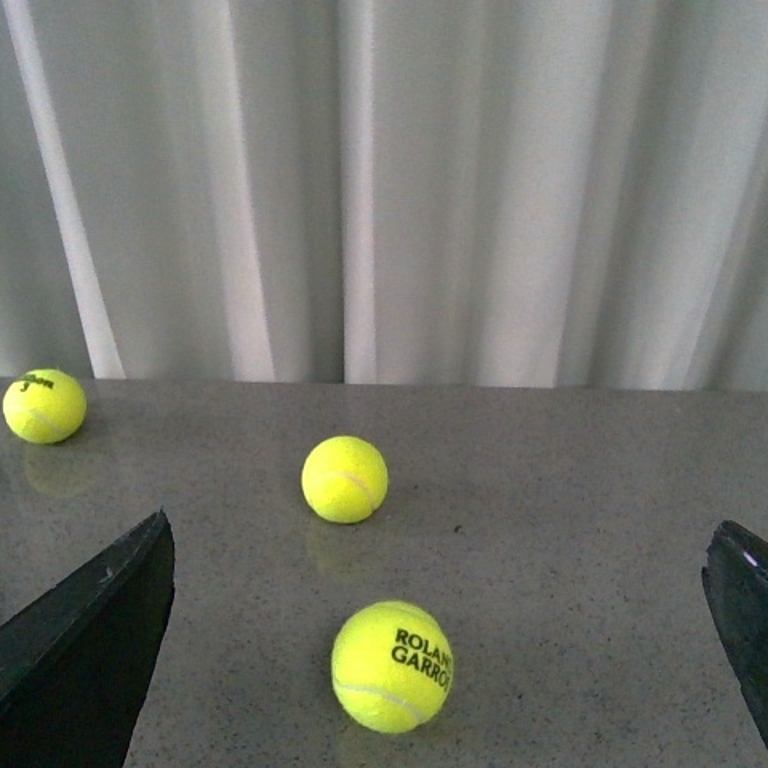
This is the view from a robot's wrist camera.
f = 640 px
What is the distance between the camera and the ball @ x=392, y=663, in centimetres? 33.2 centimetres
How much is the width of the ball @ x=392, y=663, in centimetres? 6.6 centimetres
